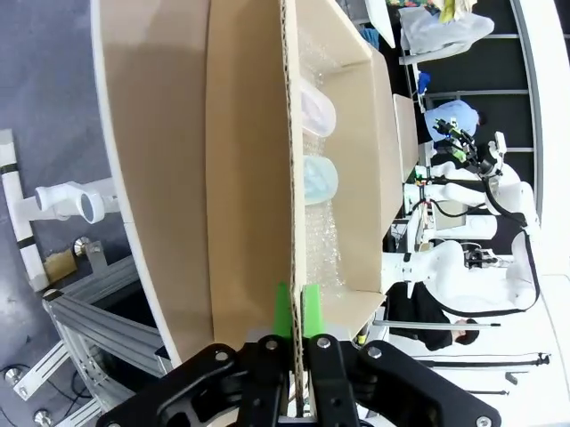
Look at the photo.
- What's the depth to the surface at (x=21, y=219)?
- 79.1 cm.
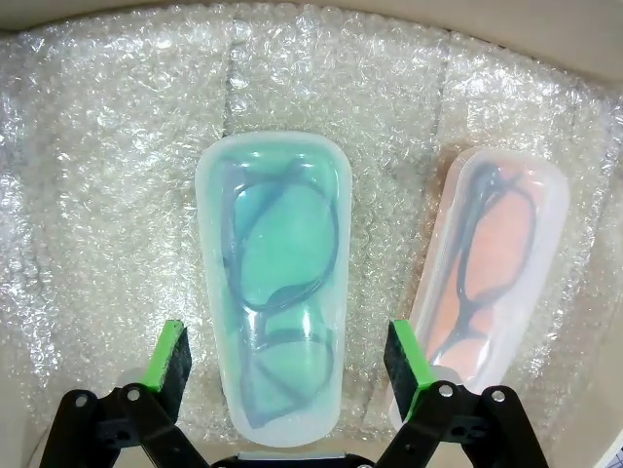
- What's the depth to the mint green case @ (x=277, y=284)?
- 14.6 cm.
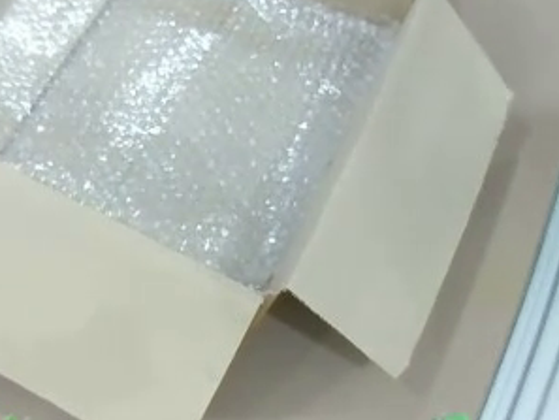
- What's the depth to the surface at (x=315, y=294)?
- 37.1 cm.
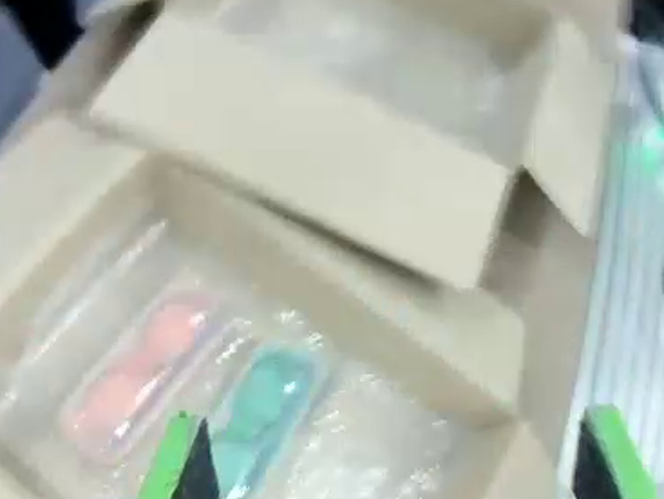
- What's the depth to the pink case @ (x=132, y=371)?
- 51.5 cm.
